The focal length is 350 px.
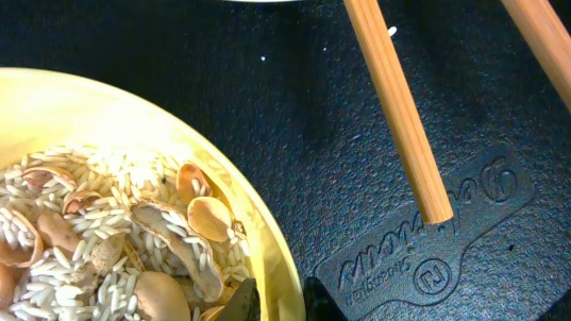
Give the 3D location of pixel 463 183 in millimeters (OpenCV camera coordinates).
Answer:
(65, 8, 126)

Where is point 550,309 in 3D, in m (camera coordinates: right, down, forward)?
(0.101, 0.057, 0.129)

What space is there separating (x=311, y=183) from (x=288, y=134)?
0.019m

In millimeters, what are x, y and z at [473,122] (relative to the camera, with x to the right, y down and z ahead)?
(69, -14, 126)

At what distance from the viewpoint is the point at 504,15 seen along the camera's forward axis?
126 mm

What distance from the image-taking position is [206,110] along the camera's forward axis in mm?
120

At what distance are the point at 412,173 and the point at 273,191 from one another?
49mm

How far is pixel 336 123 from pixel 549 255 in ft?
0.313

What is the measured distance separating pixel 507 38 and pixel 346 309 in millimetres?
115

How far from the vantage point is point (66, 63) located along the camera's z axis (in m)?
0.117

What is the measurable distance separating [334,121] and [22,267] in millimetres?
106

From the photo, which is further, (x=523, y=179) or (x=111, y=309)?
(x=523, y=179)

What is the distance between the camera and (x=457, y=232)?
0.414 ft

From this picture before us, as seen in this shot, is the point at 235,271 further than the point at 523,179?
No

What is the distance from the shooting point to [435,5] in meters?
0.124

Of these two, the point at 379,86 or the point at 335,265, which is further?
the point at 335,265

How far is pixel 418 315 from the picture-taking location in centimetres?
12.6

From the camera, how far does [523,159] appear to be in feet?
0.417

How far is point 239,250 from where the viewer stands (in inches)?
4.25

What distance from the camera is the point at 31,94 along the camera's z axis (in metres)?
0.091

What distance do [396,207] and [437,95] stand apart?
0.043 m
